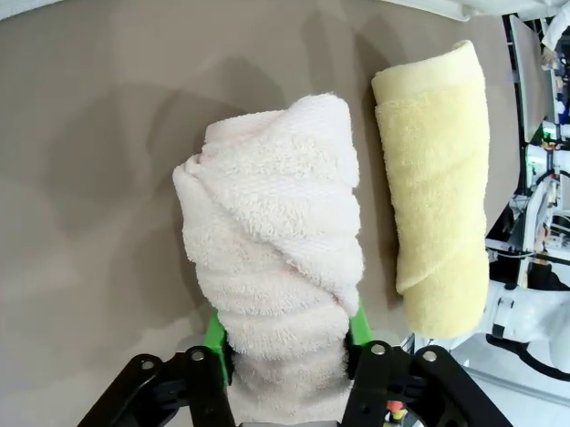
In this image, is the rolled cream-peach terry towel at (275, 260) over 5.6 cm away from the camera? yes
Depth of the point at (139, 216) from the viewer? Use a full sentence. The range from the camera to the point at (139, 216) is 12.9 cm.
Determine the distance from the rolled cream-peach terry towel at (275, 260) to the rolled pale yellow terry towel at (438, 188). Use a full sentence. The 3D distance between the rolled cream-peach terry towel at (275, 260) and the rolled pale yellow terry towel at (438, 188) comes to 13.6 cm.
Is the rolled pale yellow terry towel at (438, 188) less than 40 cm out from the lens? yes
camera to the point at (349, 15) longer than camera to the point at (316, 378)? yes
